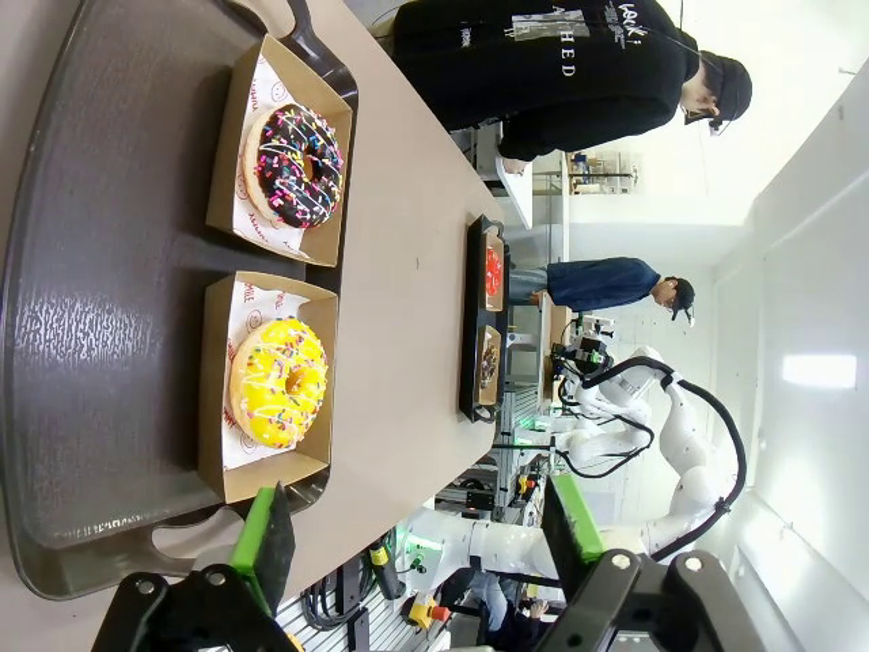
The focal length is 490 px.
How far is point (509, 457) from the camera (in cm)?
255.5
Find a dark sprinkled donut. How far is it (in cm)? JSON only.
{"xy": [300, 162], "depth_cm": 32.6}
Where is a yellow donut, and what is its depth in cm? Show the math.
Pixel: (279, 366)
Endpoints: (272, 446), (282, 320)
Span in pixels = sqrt((282 - 272)**2 + (446 - 320)**2) = 126 px
True span ~ 8.8 cm
Distance from the camera = focal length * true span / span in pixels = 490 * 8.8 / 126 = 34.2 cm
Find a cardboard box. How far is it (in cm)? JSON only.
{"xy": [239, 482], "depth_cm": 30.7}
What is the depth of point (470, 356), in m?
0.877
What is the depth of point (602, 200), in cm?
464.4
